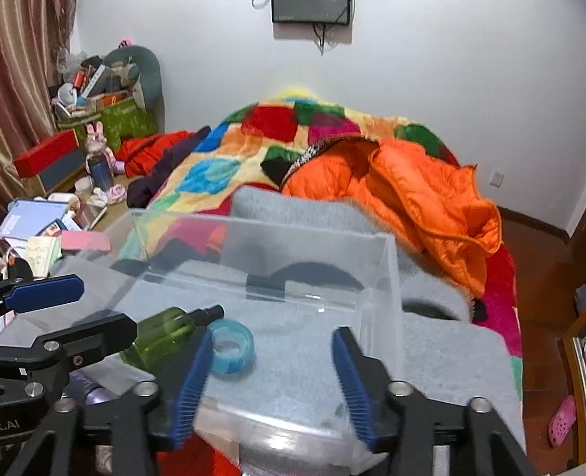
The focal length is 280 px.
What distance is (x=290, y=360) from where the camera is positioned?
0.209m

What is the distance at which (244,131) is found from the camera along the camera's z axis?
2.341ft

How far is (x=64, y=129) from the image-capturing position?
1293mm

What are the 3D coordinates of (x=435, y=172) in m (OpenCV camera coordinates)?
(0.240, -0.114, 0.429)

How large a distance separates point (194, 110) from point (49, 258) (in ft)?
4.618

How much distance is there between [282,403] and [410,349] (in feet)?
0.370

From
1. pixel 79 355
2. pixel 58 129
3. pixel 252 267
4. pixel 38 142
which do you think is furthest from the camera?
pixel 58 129

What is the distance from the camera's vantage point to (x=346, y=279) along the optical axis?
0.249 metres

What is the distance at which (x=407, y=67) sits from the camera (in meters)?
1.255

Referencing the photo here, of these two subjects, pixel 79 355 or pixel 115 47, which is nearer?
pixel 79 355

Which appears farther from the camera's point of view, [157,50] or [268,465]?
[157,50]

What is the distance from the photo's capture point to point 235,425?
0.124 m

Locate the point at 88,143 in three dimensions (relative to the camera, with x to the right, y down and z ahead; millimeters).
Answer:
(-818, -414, 898)

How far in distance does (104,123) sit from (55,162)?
1.800 ft

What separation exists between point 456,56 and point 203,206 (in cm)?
154.0

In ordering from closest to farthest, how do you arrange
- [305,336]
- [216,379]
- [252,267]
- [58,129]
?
1. [216,379]
2. [305,336]
3. [252,267]
4. [58,129]

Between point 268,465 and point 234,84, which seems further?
point 234,84

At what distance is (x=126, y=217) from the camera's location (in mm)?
254

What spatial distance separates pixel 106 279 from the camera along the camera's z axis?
0.756 feet

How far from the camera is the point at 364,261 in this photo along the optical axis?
0.235 metres

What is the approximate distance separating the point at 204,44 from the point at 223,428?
1.826 meters

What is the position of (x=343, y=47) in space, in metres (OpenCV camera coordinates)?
(0.292, -1.026, 1.266)

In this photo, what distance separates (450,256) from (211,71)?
168.2 cm
